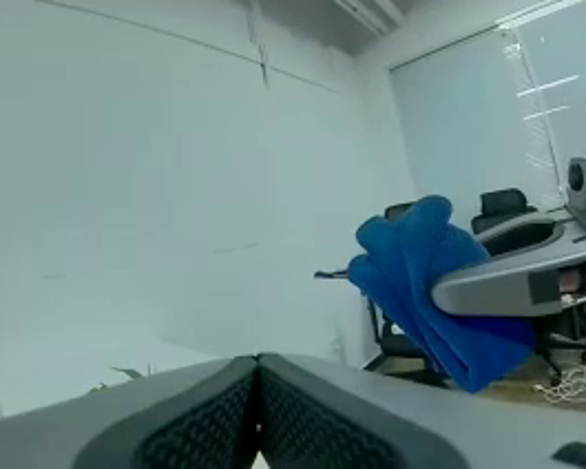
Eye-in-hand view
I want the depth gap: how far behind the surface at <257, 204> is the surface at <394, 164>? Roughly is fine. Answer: 1.1 meters
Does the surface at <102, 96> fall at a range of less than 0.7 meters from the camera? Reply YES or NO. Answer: NO
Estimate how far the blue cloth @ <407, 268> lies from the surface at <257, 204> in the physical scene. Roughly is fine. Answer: 1.5 meters
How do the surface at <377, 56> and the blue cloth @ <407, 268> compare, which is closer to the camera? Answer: the blue cloth @ <407, 268>
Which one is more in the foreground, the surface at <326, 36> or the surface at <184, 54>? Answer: the surface at <184, 54>
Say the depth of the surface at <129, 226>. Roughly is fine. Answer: 1.2 meters
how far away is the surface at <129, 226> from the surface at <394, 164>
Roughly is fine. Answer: 2.3 meters
